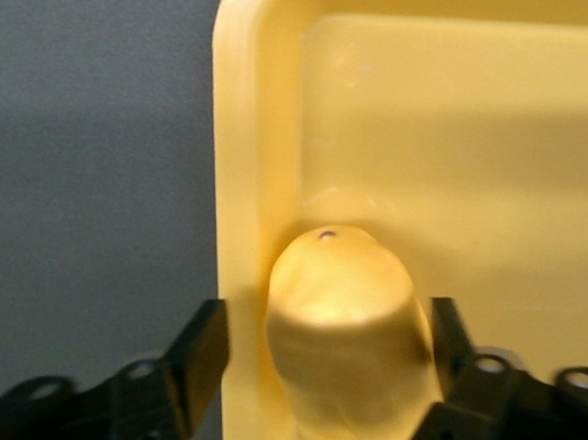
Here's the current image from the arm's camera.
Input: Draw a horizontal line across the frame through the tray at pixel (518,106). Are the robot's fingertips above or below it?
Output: below
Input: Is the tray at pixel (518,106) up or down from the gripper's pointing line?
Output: up
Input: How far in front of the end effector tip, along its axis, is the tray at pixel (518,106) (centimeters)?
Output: around 2.1 cm
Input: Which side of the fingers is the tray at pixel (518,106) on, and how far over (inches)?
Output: right 2.7 in
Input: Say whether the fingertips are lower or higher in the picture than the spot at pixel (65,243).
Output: lower
